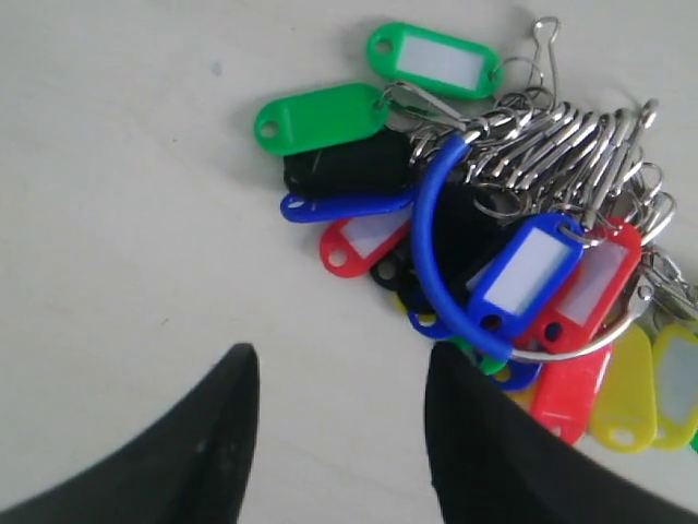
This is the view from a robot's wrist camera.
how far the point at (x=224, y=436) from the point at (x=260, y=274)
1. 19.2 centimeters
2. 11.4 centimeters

2

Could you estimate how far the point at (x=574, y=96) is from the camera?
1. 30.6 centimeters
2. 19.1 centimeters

2

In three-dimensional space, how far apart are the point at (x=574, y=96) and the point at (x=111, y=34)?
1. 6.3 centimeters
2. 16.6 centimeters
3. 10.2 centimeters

2

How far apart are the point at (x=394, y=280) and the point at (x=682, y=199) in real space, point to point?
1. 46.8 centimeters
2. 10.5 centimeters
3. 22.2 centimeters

2

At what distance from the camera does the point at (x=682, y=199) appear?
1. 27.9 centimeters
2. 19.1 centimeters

2

